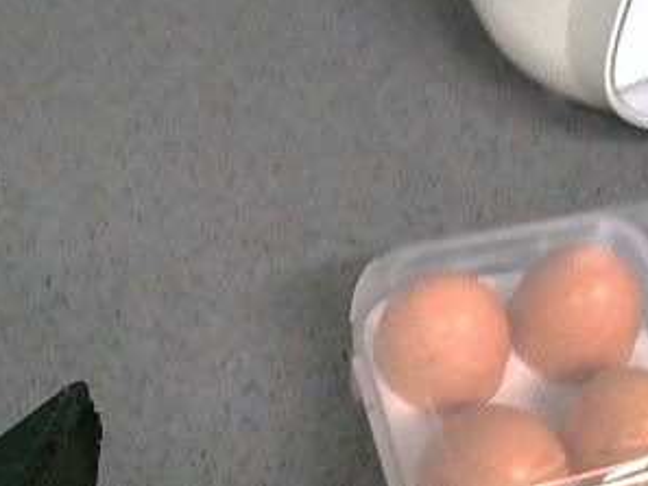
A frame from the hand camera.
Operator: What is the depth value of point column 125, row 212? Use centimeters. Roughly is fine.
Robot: about 35 cm
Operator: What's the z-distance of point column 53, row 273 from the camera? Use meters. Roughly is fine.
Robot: about 0.33 m
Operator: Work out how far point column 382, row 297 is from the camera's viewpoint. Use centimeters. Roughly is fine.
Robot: about 26 cm
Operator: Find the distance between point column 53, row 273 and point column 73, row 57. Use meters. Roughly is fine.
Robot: about 0.13 m
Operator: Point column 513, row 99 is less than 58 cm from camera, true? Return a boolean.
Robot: true
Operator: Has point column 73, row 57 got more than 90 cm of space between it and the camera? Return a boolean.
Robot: false
